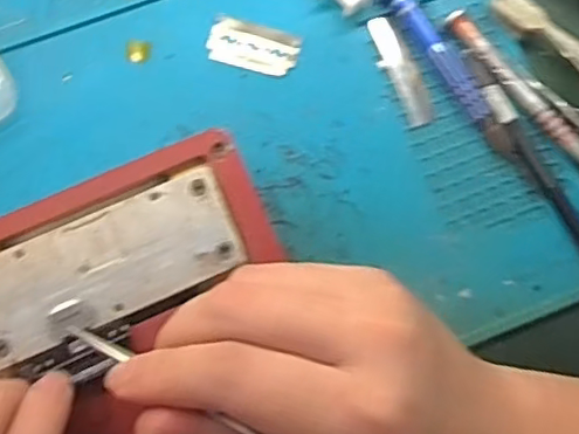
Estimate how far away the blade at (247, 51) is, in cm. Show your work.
Edges: (207, 35), (297, 60)
Physical size ≈ 4.6 cm
Size in the image = √((297 - 207)² + (60 - 35)²) = 93 px
Focal length ≈ 680 px
Depth = focal length × physical size / size in the image = 680 × 4.6 / 93 = 33.6 cm
